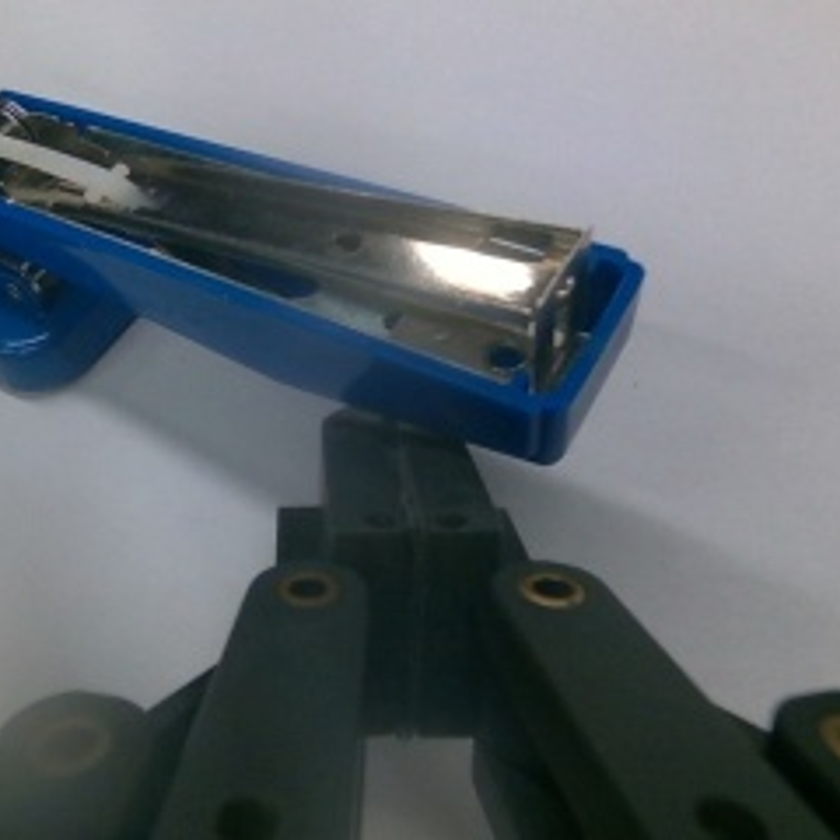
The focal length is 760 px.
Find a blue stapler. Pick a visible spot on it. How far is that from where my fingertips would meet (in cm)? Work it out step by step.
Where the fingertips would meet: pixel (374, 463), depth: about 11.2 cm
Blue stapler: pixel (12, 222), depth: about 11.7 cm
Forward = object depth - fingertip depth = 11.7 - 11.2 = 0.5 cm
Right of the fingertips: about -5.5 cm
Down from the fingertips: about -3.7 cm
Distance = sqrt(forward^2 + right^2 + down^2) = sqrt(0.5^2 + (-5.5)^2 + (-3.7)^2) = 6.6 cm
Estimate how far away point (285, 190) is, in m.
0.105
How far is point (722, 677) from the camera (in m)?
0.098
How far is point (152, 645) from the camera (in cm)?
10.8
